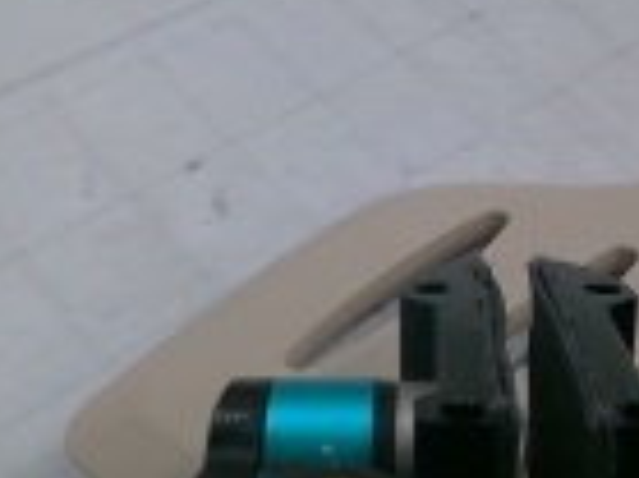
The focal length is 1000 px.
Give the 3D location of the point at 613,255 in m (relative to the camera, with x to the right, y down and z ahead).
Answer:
(0.049, 0.003, 0.163)

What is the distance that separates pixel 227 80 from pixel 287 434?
0.359 feet

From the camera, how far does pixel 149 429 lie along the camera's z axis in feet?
0.423

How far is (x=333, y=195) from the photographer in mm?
168

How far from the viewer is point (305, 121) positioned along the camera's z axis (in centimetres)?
17.8

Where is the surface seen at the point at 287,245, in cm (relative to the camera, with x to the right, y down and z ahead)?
(-0.5, 0.1, 16.1)

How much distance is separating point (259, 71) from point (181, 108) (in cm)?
1.7

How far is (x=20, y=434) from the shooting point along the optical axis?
138 millimetres

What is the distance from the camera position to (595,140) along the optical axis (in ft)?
0.596

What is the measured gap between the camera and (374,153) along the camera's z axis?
0.175 metres

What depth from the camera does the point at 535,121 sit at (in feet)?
0.600

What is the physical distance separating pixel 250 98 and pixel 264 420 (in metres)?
0.104

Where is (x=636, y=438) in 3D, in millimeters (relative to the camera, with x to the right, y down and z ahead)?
(24, 15, 74)

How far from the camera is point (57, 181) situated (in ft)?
0.541

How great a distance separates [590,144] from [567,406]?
10.6 cm

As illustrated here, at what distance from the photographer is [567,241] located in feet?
0.535
